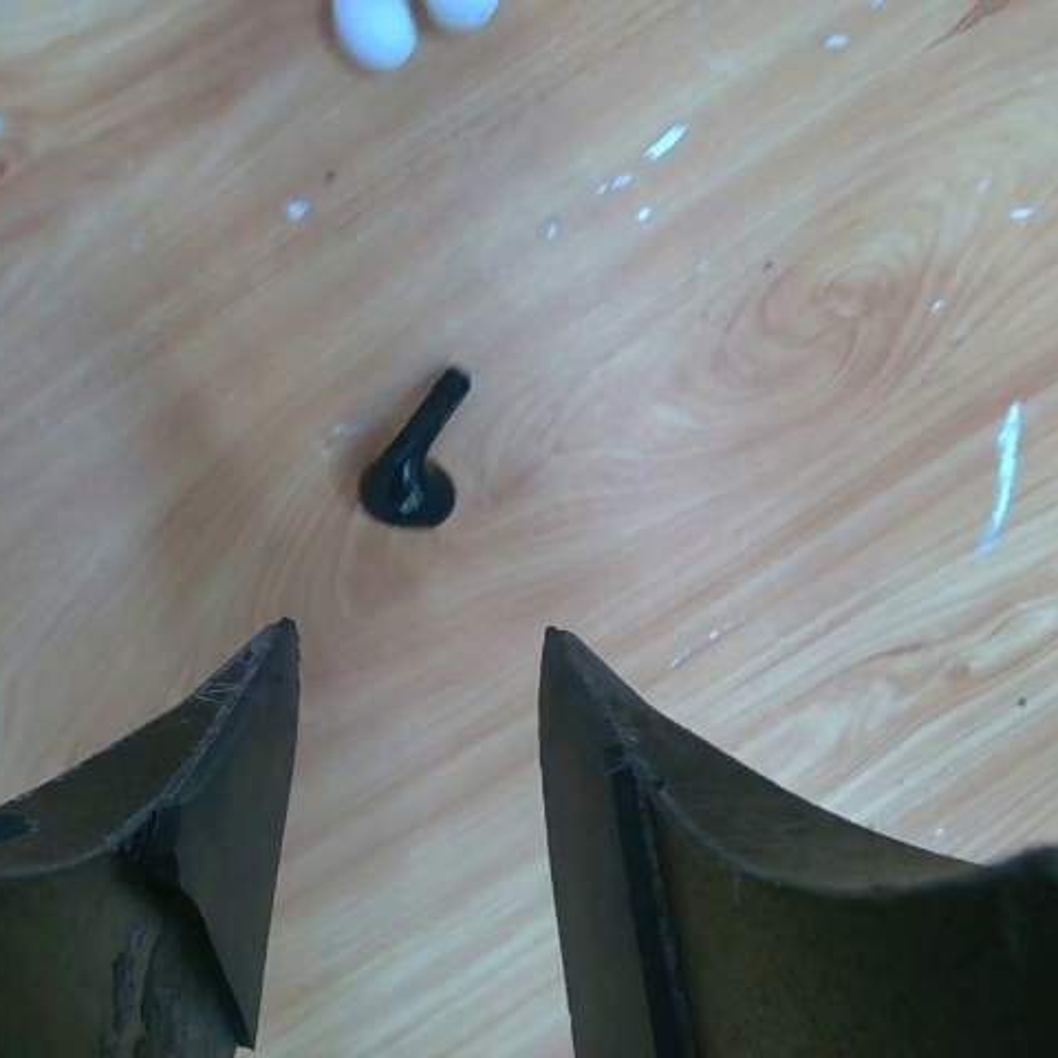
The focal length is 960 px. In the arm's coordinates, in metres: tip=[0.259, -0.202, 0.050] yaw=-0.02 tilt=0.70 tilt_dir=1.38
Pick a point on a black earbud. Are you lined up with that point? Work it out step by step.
Black earbud: at (406, 490)
Where the gripper would land if lowered vertically: (388, 585)
Error right in the image ≈ 0.004 m
Error up in the image ≈ 0.019 m
Image right, in the arm's axes = (cos(yaw), sin(yaw)) = (cos(-0.02), sin(-0.02)) = (1.000, -0.020)
Image up, in the arm's axes = (-sin(yaw), cos(yaw)) = (0.020, 1.000)
Move = error right × image right + error up × image up = 0.004 × (1.000, -0.020) + 0.019 × (0.020, 1.000) = (0.004, 0.019) m
Goal = tip + move = (0.259, -0.202) + (0.004, 0.019) = (0.263, -0.183) m
Length of the move = √(0.004² + 0.019²) = 0.019 m
Lined up (within 0.02 m)? 0.019 < 0.02, so yes
